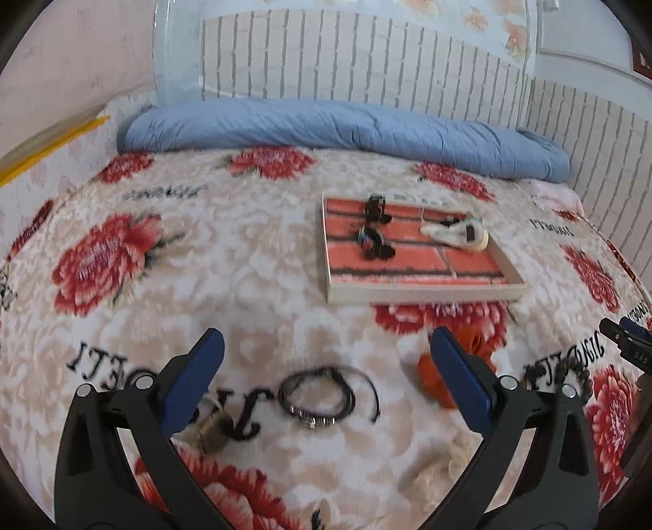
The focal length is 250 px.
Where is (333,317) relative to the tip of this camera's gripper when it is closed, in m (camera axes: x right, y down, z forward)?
(0.010, 0.034, 0.163)

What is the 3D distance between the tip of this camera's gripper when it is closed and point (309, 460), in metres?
0.144

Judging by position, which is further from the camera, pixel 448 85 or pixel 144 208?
pixel 448 85

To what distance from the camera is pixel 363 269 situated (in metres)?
0.356

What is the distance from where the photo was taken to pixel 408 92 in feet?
3.313

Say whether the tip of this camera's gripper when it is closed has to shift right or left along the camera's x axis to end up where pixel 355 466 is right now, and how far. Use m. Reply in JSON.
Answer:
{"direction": "right", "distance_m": 0.026}

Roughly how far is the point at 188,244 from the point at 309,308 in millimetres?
227

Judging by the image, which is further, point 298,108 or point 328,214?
point 298,108

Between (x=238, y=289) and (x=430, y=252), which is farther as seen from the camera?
(x=430, y=252)

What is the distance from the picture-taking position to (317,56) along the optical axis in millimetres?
892

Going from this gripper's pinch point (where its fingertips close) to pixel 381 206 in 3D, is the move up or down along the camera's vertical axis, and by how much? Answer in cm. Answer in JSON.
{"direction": "up", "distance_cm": 13.1}

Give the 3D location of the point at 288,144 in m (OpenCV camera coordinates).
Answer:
(-0.125, -0.384, 0.771)

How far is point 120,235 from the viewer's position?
0.362 metres

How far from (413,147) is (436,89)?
23.03 inches

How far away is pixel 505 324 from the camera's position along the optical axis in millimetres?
300

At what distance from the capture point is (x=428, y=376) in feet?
0.694

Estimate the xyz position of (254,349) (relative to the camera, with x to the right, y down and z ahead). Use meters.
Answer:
(-0.076, 0.095, 0.247)

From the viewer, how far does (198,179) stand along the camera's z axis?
56.3 centimetres

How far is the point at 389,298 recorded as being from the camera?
0.303 meters

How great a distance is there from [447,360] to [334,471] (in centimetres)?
16.2

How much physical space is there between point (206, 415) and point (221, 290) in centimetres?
16.1

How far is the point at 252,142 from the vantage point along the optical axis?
750 millimetres

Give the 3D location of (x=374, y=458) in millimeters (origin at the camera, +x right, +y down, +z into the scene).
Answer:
(44, 178, 169)

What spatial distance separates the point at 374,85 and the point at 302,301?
3.801ft

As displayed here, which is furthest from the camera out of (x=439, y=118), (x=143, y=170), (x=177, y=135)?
(x=439, y=118)

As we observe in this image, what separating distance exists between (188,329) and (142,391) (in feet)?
0.732

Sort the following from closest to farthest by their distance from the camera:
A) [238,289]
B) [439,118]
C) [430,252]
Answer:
[238,289]
[430,252]
[439,118]
